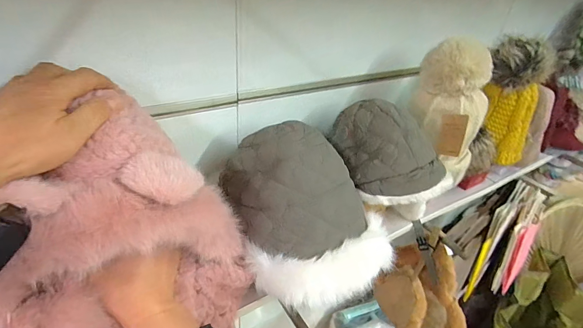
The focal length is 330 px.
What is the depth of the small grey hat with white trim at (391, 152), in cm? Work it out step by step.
Edge pixels: (351, 104), (421, 218)
Physical size: about 22.5 cm
Size in pixels = sqrt((421 - 351)^2 + (218 - 104)^2) = 134 px
Depth = focal length * physical size / size in pixels = 330 * 22.5 / 134 = 55.4 cm
